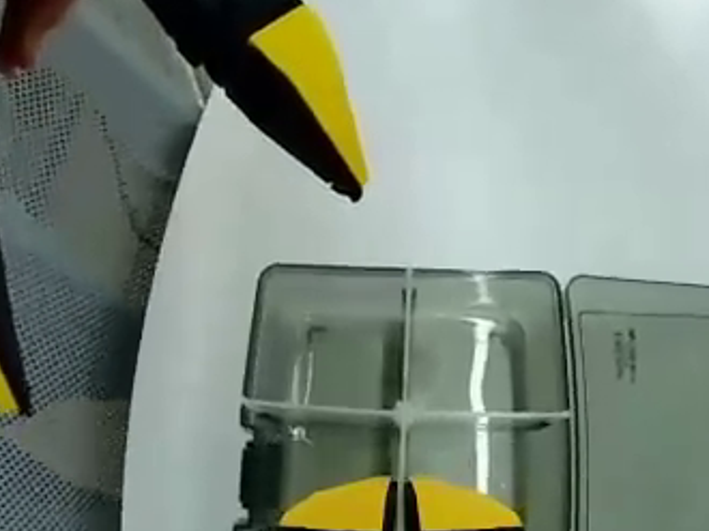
The surface at (480, 463) is how far from the camera? Tell me briefly.
Answer: The depth is 17.7 centimetres.
distance the surface at (480, 463) and the surface at (222, 439)
Tell me briefly.
Answer: 11.7 centimetres
What's the range from the camera to the surface at (587, 50)? Tell me briefly.
Answer: Roughly 28.4 centimetres from the viewpoint.
